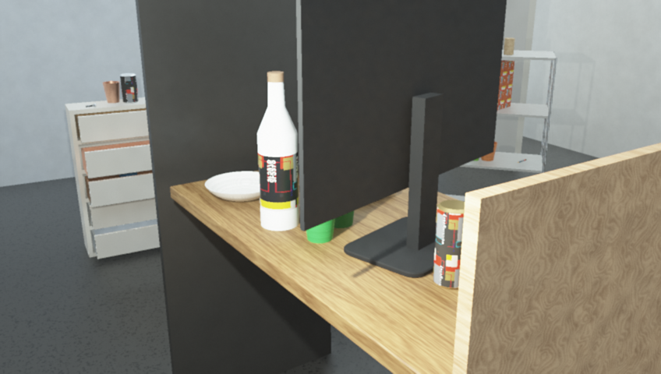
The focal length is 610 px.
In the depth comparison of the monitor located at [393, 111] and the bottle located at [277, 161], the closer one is the monitor.
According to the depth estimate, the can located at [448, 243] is 0.927 meters from the camera.
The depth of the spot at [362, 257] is 1.049 meters.
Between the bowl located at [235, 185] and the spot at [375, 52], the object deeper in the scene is the bowl located at [235, 185].
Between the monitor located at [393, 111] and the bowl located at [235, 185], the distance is 0.567 meters.
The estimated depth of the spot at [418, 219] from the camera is 1.050 meters.
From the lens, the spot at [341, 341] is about 2.058 meters away.
